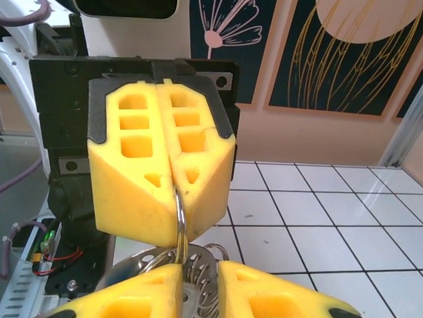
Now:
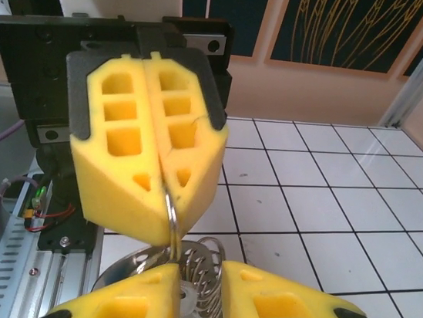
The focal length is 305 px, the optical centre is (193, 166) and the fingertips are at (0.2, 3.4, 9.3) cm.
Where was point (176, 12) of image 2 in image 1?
[186, 56]
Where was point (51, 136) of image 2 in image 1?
[70, 167]
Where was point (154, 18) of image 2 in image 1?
[167, 58]
